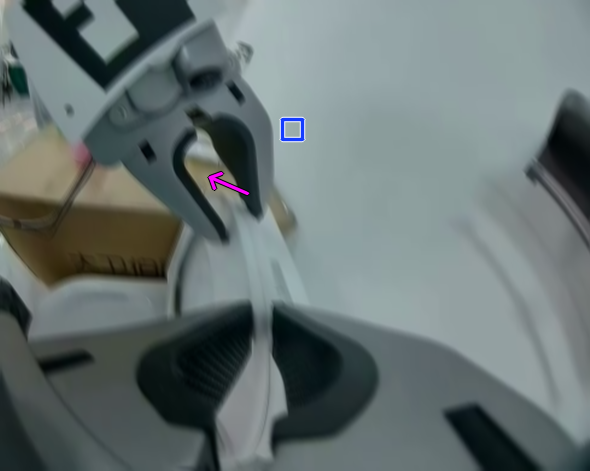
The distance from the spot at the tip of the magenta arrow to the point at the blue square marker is 0.298 meters.
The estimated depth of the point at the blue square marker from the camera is 0.517 meters.
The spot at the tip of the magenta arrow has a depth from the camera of 0.451 meters.
